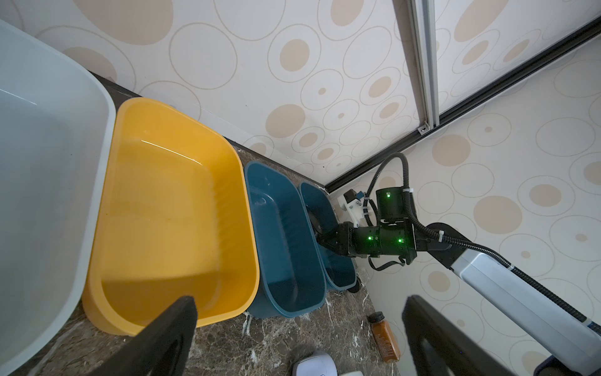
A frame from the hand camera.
What left-right shift would put the TCP in line with the white tub at x=57, y=107? No need to be exact. Don't use digits.
Answer: left by twenty-four centimetres
How far do the arm's fingertips sit from the teal bin at x=291, y=293? No need to be exact. Don't use digits.
Answer: thirty-two centimetres
Range to the white tub at x=57, y=107? No need to be exact. Don't use digits.
Answer: twenty-one centimetres
